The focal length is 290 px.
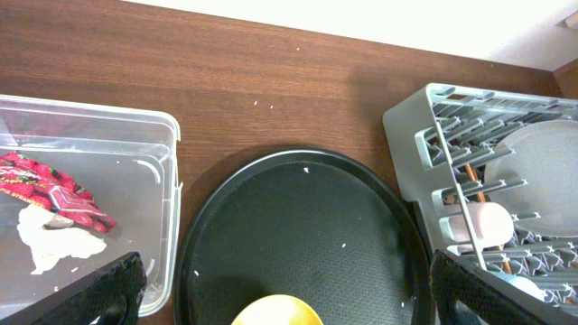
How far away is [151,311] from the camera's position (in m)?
0.31

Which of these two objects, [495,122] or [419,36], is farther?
[419,36]

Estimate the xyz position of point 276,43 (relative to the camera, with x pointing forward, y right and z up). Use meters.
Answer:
(0.521, -0.023, 0.213)

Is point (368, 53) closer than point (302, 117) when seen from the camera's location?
No

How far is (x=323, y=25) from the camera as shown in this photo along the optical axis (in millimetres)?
557

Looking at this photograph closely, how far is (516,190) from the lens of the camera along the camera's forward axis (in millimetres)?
520

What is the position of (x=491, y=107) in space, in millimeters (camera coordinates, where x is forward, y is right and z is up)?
(545, 379, 104)

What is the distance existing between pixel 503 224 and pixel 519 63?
604mm

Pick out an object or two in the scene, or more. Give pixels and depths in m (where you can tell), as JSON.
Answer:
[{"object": "clear tub", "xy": [171, 181]}, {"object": "red snack wrapper", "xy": [54, 190], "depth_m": 0.302}]

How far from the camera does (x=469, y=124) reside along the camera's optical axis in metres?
0.55

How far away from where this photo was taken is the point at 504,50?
0.71m

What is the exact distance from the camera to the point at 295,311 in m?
0.34

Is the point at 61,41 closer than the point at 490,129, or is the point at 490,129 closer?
the point at 61,41

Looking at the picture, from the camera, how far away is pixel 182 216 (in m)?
0.37

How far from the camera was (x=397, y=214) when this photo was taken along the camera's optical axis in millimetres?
469

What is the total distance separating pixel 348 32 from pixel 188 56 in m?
0.32

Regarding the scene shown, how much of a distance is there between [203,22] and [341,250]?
0.42 m

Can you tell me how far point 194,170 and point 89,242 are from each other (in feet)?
0.47
